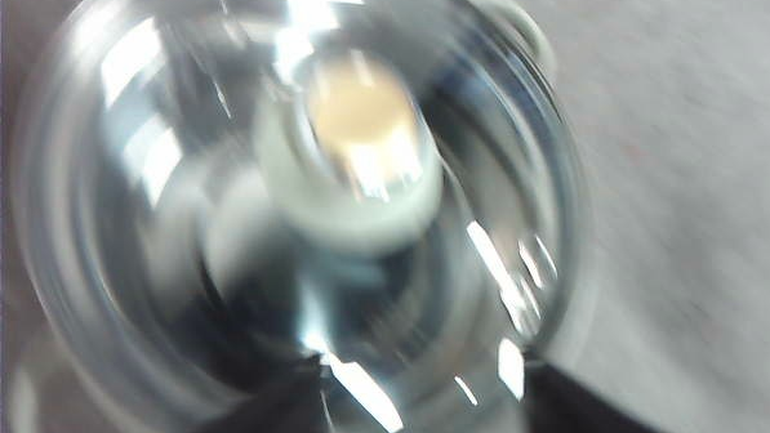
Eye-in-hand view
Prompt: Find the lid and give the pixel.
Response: 194,197

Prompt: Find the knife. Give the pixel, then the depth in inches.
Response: not in frame

